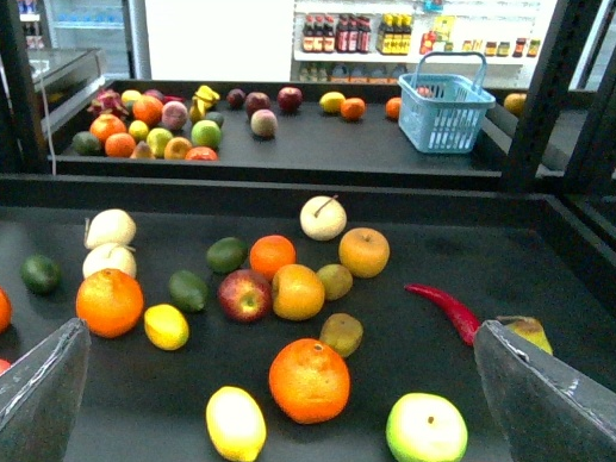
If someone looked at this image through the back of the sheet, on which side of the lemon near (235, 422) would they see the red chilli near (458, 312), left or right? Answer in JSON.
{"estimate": "left"}
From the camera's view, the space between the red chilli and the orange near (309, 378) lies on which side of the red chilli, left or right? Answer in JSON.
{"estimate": "left"}
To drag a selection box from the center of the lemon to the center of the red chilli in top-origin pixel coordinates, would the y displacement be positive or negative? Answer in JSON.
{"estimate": "negative"}
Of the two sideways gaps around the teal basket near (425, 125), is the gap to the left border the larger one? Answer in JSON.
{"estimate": "yes"}
